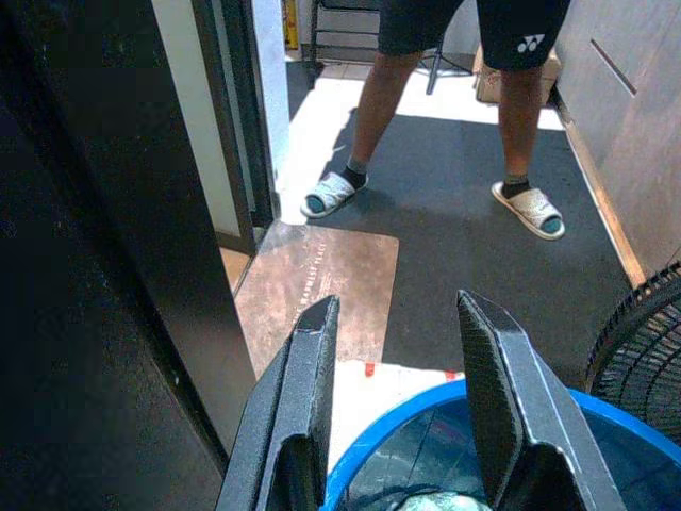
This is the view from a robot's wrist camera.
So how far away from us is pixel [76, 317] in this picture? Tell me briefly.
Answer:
The depth is 0.198 m.
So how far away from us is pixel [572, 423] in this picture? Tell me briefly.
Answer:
The depth is 0.069 m.
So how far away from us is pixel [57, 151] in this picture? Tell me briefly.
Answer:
The depth is 0.182 m.
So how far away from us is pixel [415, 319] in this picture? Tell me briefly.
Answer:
The depth is 1.011 m.
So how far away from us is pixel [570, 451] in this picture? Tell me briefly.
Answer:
The depth is 0.065 m.
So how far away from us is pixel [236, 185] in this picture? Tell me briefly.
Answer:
The depth is 1.017 m.
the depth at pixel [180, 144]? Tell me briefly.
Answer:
0.283 m or so.
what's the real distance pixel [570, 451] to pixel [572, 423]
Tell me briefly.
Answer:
About 0.006 m, straight-line.
